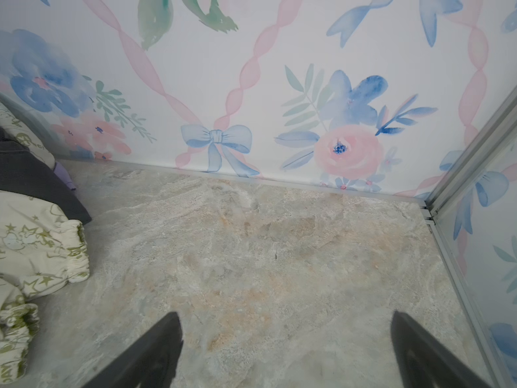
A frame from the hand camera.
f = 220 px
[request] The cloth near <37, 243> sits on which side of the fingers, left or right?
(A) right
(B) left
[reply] (B)
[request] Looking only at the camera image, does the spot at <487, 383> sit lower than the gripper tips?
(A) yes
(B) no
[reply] (A)
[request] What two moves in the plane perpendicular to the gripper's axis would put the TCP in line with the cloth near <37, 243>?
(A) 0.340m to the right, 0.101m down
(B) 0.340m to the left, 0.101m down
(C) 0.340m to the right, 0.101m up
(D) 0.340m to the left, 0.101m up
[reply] (B)
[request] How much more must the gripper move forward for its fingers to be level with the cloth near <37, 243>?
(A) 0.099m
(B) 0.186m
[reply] (B)
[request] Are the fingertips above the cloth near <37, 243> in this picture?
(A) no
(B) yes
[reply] (A)
